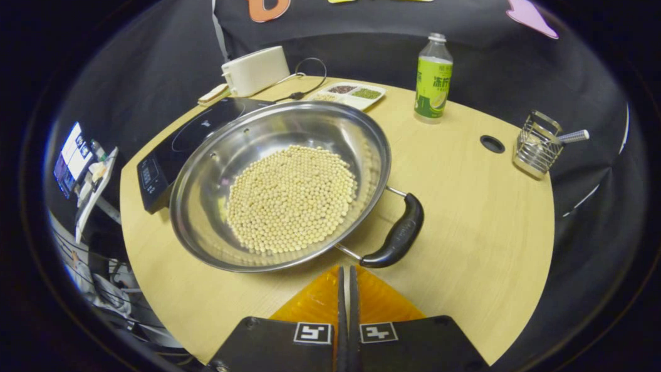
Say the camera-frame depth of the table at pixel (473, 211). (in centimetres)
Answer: 21.0 centimetres
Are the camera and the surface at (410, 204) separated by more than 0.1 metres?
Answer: yes
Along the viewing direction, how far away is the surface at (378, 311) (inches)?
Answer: 3.3 inches
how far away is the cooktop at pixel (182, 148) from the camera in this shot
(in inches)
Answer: 13.1 inches
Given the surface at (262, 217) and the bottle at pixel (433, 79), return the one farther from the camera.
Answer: the bottle at pixel (433, 79)
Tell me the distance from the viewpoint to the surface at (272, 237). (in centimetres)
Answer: 21.3 centimetres
